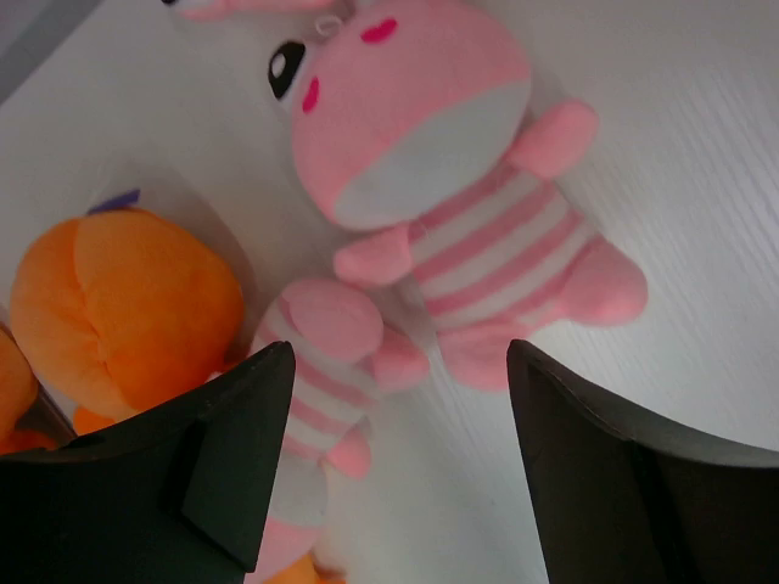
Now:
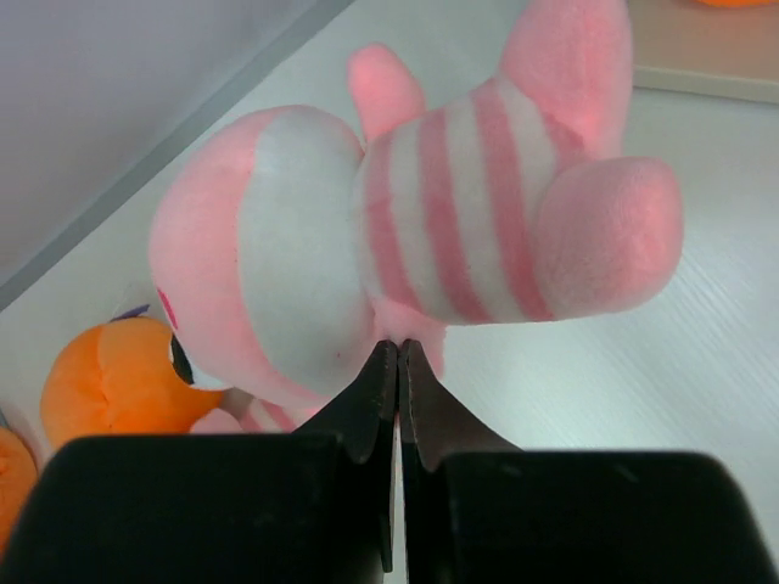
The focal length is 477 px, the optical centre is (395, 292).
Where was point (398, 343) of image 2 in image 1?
moved
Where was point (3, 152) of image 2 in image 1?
out of view
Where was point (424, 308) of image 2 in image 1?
moved
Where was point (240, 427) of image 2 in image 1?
hidden
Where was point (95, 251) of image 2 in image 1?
[55, 90]
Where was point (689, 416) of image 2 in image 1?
out of view
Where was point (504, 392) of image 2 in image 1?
[608, 342]
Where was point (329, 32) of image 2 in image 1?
out of view
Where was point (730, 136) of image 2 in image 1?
out of view
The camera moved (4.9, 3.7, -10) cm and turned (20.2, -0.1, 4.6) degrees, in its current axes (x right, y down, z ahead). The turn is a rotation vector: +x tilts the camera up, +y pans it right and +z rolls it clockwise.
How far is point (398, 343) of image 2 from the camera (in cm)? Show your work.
Match in image 1: it moved, so can't triangulate
Estimated depth ≈ 14.6 cm
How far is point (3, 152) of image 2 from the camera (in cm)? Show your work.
Match in image 1: out of view, so can't triangulate
Estimated depth ≈ 34.2 cm
